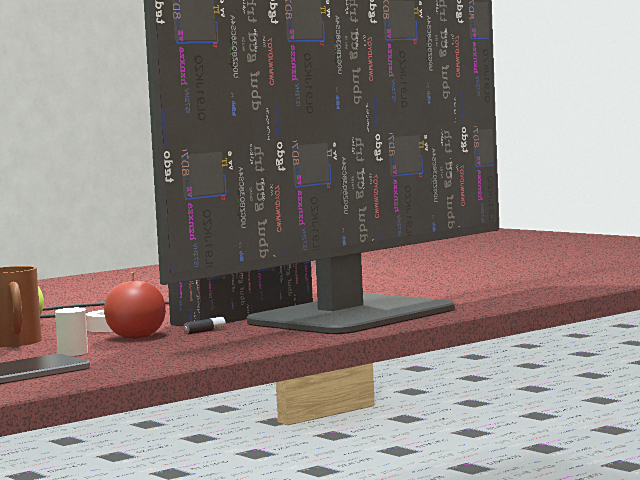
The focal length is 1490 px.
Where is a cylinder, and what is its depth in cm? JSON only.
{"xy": [71, 331], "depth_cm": 162.3}
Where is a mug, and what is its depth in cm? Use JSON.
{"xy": [19, 306], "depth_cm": 167.3}
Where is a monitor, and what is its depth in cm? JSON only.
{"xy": [319, 142], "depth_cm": 175.8}
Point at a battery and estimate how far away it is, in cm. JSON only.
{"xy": [204, 325], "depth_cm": 174.4}
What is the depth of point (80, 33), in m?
5.640
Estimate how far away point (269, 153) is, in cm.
170.0
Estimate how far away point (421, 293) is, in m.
1.988
